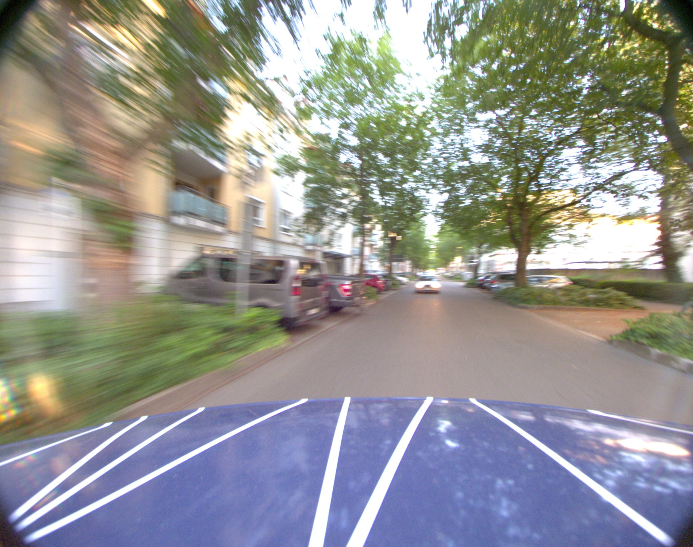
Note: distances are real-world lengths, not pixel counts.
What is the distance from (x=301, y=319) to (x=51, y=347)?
12.4 ft

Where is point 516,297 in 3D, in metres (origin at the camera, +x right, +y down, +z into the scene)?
(8.53, 1.10, 12.33)

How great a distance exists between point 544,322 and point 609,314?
344 centimetres

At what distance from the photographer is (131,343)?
9.91 ft

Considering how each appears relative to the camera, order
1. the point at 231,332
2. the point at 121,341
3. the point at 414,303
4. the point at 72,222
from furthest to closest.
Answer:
the point at 414,303 → the point at 231,332 → the point at 121,341 → the point at 72,222

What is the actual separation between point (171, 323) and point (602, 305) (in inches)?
594

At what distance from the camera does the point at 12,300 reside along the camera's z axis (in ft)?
19.1

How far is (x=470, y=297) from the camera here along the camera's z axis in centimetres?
1658

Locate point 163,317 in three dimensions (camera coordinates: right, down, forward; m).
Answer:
(-3.31, 0.74, 4.36)

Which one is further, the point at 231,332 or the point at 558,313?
the point at 558,313

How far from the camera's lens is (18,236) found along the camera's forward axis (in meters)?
5.89

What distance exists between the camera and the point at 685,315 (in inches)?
190

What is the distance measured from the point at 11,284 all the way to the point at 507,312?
51.8 ft

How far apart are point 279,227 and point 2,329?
13.0m

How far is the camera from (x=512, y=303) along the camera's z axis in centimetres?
1213

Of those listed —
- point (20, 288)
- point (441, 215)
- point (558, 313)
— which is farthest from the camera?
point (441, 215)

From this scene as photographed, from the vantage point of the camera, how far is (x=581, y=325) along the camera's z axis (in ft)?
26.4

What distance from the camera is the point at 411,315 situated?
9622mm

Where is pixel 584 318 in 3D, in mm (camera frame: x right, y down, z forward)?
(8802, 1572, 9070)

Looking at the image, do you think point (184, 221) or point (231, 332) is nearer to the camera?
point (231, 332)

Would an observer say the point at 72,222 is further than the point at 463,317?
No

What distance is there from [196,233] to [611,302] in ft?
59.1

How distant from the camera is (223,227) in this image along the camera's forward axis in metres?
11.5
